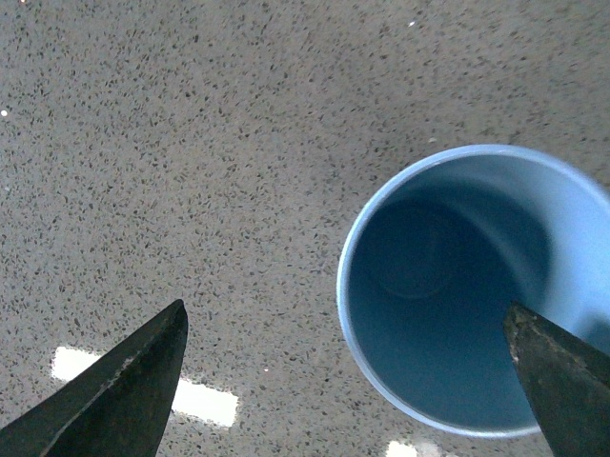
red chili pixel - Not in view.
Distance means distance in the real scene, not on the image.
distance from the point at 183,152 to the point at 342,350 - 0.143 meters.
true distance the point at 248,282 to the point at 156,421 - 0.131 meters.
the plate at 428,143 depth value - Not in this picture.
